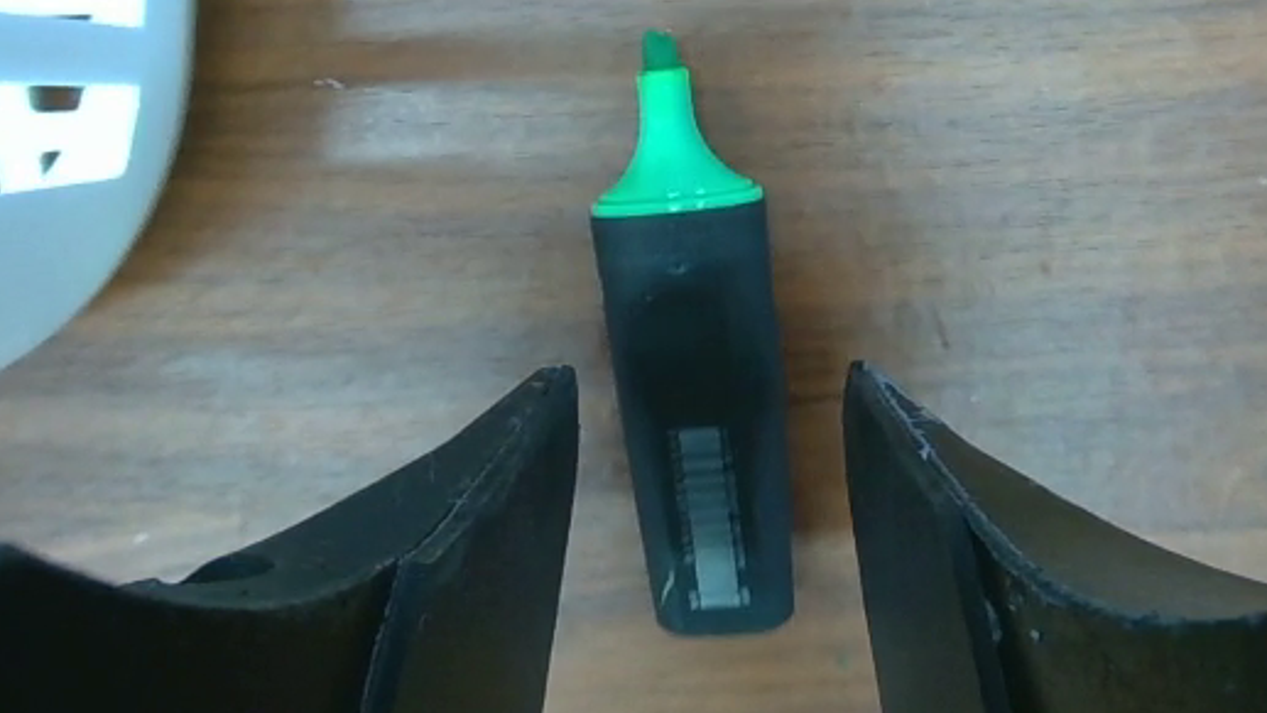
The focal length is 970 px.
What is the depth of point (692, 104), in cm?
15.9
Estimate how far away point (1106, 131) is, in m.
0.157
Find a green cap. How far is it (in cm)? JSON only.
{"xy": [677, 172], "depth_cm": 14.6}
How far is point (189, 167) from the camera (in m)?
0.165
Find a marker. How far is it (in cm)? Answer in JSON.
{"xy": [682, 251], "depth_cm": 14.6}
